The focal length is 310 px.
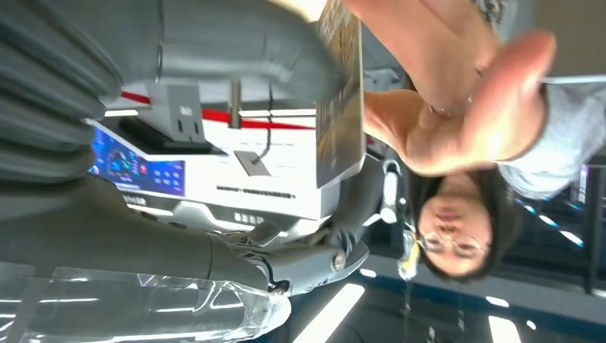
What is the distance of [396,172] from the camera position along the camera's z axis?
6.464 feet

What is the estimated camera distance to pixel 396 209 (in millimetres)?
2034

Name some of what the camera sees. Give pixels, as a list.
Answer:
- card [341,93]
